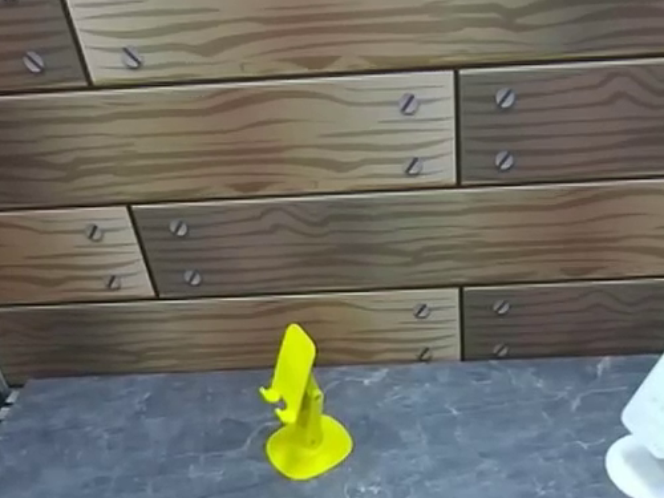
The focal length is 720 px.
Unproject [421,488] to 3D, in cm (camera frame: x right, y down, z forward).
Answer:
(9.0, 24.2, 70.8)

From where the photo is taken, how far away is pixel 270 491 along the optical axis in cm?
73.4

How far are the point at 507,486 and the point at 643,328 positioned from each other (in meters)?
0.275

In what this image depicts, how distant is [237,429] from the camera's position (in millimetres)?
816

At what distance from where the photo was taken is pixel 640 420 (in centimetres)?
66.2

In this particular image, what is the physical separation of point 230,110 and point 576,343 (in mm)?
477

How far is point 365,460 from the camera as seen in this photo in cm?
75.4

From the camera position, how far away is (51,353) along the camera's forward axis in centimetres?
92.7

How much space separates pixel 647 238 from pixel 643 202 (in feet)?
0.146

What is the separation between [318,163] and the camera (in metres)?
0.756

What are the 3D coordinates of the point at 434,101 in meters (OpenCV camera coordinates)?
(0.100, -0.143, 0.708)

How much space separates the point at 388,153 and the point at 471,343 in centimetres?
26.6

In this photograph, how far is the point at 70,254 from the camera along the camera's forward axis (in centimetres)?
85.0

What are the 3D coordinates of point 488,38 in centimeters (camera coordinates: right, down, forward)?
(14.5, -19.4, 67.2)

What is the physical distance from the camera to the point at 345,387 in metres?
0.850

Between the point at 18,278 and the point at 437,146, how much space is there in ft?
1.674

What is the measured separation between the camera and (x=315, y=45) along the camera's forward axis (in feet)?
2.283
